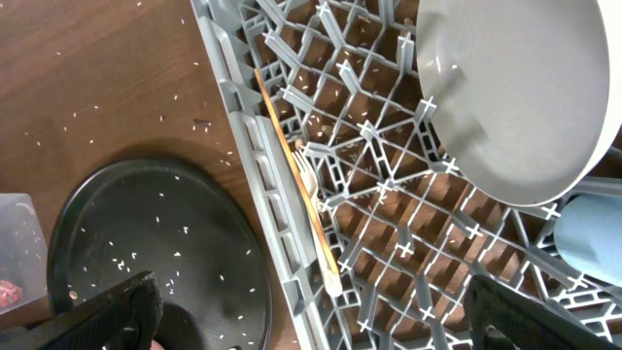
Measured from the camera, the spot at 318,40 is 14.1 inches away.
Measured from the camera, the spot at 551,74 is 7.2 inches away.
Measured from the camera, the spot at 484,223 is 12.4 inches away.
Measured from the camera, the spot at 127,258 is 17.5 inches away.
Measured from the camera, the spot at 271,190 is 12.0 inches away.
Measured from the camera, the spot at 585,78 is 6.3 inches away.
The estimated distance from the spot at 551,74 to the spot at 484,223 is 6.9 inches.
From where the picture was taken, the spot at 379,326 is about 13.6 inches away.
